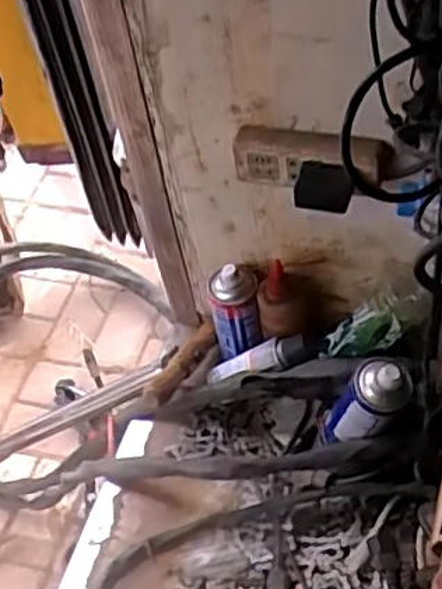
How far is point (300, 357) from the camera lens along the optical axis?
0.964m

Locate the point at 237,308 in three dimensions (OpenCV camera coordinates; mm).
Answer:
(21, 18, 999)

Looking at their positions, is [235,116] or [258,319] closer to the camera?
[235,116]

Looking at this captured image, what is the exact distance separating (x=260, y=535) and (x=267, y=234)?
1.192 feet

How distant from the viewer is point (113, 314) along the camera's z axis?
62.23 inches

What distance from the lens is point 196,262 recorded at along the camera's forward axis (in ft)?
3.438

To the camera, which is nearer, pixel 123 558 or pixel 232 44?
pixel 232 44

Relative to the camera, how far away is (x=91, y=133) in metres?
1.189

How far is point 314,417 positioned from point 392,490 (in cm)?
15.7

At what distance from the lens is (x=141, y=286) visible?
1560 millimetres

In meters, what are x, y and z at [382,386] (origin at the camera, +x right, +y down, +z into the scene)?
(0.166, 0.094, 0.792)

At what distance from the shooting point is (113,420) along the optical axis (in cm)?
110.1

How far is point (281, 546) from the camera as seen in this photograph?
908 mm

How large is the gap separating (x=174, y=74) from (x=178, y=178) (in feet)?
0.483

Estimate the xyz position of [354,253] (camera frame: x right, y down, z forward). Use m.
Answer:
(0.159, -0.048, 0.936)

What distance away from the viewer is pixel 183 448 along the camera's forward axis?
1.013m

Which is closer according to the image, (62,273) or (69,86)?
(69,86)

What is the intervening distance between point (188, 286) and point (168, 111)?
304 mm

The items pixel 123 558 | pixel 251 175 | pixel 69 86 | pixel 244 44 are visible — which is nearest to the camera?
pixel 244 44

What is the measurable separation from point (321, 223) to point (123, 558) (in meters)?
0.469

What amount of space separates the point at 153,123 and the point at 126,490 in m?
0.450

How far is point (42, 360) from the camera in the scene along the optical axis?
60.19 inches

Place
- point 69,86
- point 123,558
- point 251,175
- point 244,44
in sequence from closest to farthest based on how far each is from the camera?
point 244,44, point 251,175, point 123,558, point 69,86
